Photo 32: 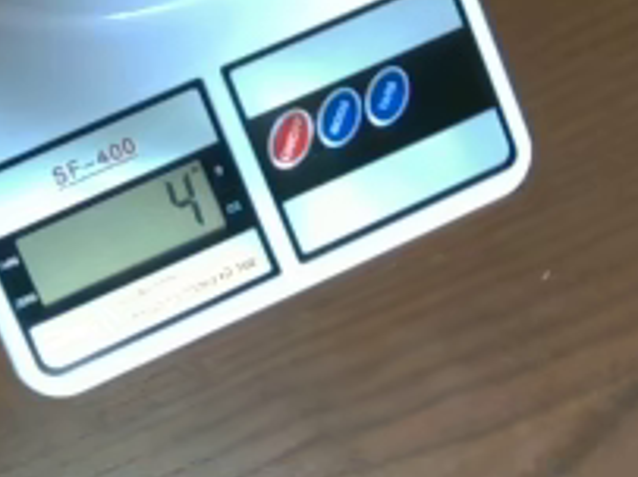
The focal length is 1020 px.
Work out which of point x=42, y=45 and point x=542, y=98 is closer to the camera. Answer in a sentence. Point x=42, y=45 sits closer.
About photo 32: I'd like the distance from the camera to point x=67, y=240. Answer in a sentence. I'd estimate 25.3 cm.
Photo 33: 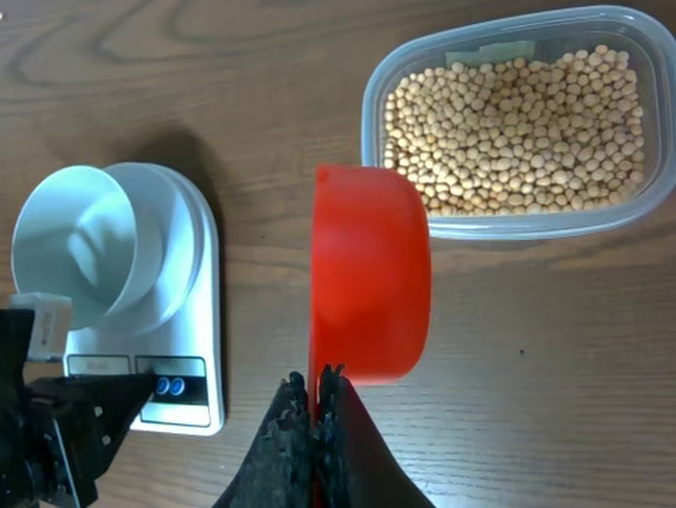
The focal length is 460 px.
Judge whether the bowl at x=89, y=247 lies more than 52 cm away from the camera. nope
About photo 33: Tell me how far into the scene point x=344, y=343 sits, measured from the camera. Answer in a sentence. The depth is 10.5 cm.
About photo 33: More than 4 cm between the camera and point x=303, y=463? yep
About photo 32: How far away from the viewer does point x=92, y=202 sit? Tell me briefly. About 25.5 cm from the camera.
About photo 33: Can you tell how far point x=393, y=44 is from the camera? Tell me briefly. 35.0 cm, roughly.
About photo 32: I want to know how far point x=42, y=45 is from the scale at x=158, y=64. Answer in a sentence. My estimate is 3.0 cm.
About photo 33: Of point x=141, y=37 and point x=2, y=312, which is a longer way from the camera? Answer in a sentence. Point x=141, y=37 sits farther back.
